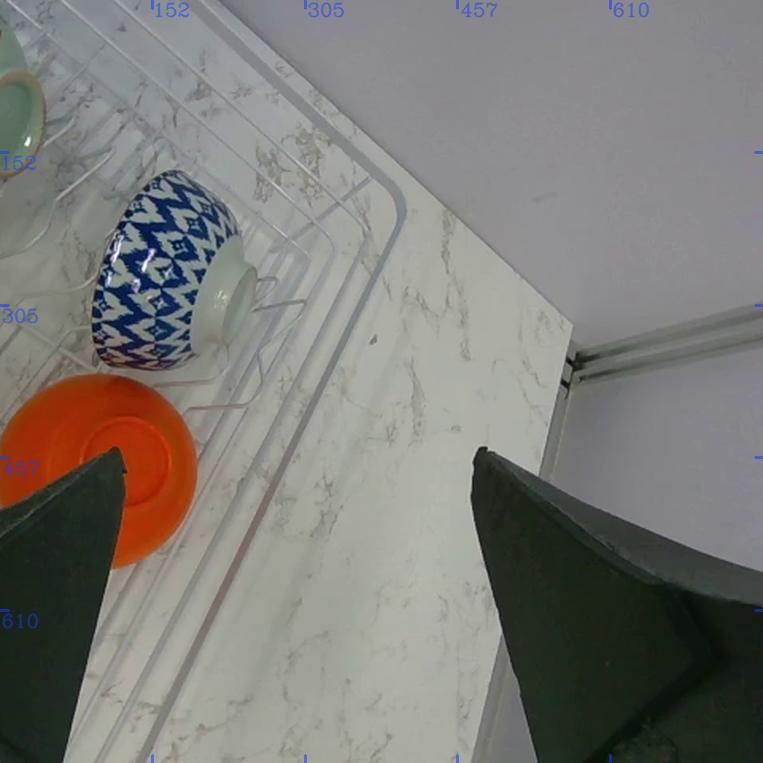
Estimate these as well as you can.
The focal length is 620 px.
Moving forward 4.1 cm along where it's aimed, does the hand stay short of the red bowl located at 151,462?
Yes.
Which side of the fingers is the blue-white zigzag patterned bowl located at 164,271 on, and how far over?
Left by 6.5 cm.
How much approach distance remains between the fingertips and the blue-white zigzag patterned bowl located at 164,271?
15.8 cm.
